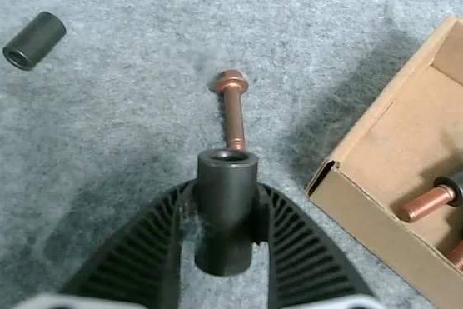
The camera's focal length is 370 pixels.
the loose sleeve at (33, 41) len - 3.7 centimetres
the loose sleeve at (33, 41) distance to camera - 20.8 centimetres
